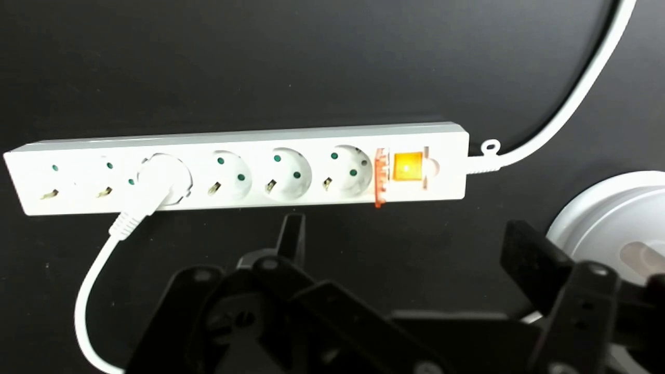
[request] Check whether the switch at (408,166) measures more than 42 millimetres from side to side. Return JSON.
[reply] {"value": false}
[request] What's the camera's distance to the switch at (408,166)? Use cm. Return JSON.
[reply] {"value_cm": 26.5}
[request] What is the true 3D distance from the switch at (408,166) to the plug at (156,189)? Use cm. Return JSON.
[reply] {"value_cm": 18.2}
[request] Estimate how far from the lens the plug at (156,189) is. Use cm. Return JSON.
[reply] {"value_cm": 27.8}
